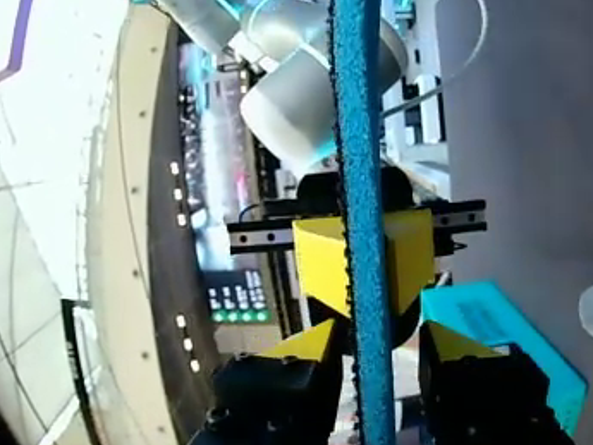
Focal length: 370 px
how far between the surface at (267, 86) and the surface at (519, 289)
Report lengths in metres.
approx. 0.47 m
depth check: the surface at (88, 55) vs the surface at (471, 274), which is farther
the surface at (88, 55)
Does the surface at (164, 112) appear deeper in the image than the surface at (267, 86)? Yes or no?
yes
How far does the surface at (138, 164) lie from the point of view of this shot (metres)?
approx. 5.37 m
